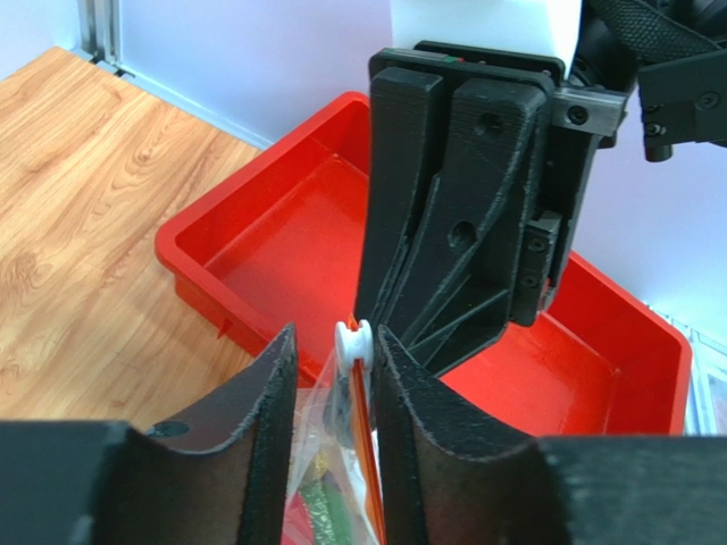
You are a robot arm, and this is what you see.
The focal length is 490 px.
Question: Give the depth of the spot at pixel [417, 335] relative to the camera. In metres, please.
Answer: 0.170 meters

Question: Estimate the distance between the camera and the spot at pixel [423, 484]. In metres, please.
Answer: 0.063 meters

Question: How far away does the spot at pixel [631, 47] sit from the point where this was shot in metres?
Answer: 0.162 meters

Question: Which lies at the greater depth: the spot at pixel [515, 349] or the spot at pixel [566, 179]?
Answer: the spot at pixel [515, 349]

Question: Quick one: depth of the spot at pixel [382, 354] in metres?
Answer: 0.124 meters

